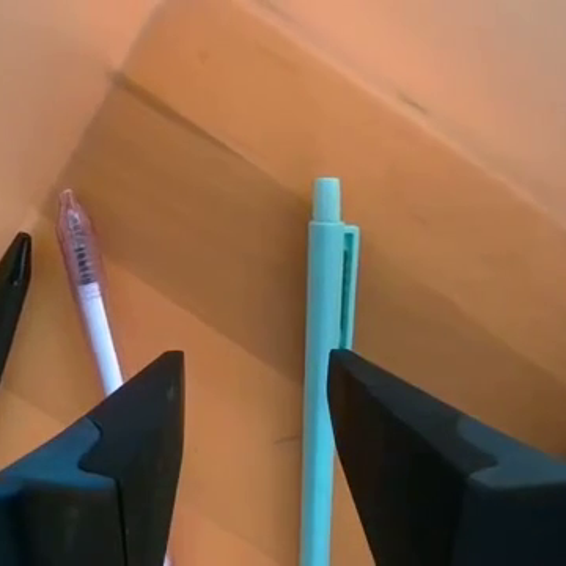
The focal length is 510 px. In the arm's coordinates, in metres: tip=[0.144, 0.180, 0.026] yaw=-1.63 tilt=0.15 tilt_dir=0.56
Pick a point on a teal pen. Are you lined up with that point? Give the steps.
Teal pen: pixel (332, 277)
Where the gripper would land: (263, 318)
Offset right in the picture ≈ 0.018 m
Offset up in the picture ≈ 0.013 m
Picture right, in the arm's axes = (cos(yaw), sin(yaw)) = (cos(-1.63), sin(-1.63)) = (-0.059, -0.998)
Picture up, in the arm's axes = (-sin(yaw), cos(yaw)) = (0.998, -0.059)
Move = offset right · picture right + offset up · picture up = 0.018 · (-0.059, -0.998) + 0.013 · (0.998, -0.059) = (0.012, -0.019) m
New position = tip + move = (0.144, 0.180) + (0.012, -0.019) = (0.156, 0.161) m
Distance to move = √(0.012² + (-0.019)²) = 0.022 m
Lined up (within 0.02 m)? 0.022 ≥ 0.02, so no
